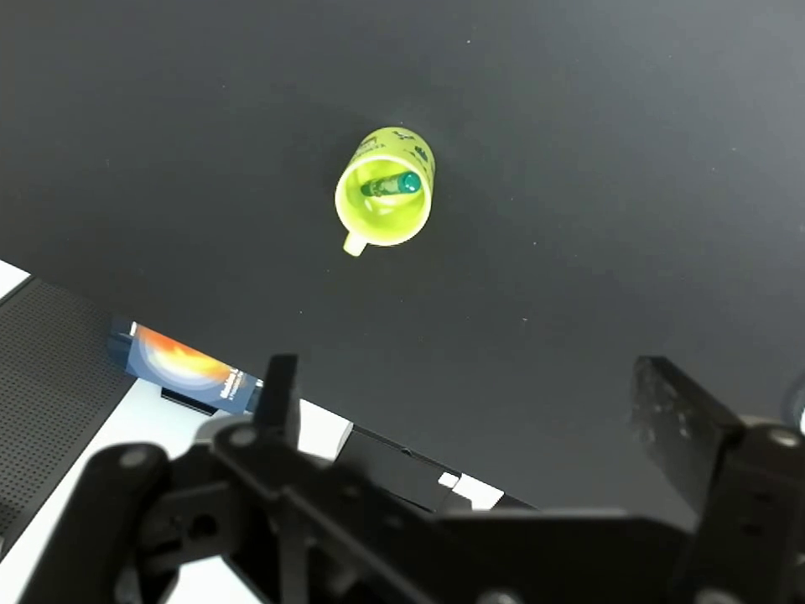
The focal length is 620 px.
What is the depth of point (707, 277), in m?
0.644
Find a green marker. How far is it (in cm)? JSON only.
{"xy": [404, 183], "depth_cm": 52.8}
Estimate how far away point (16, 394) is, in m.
1.083
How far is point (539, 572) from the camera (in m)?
0.085
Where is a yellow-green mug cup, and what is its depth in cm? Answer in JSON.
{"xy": [381, 221], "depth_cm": 59.1}
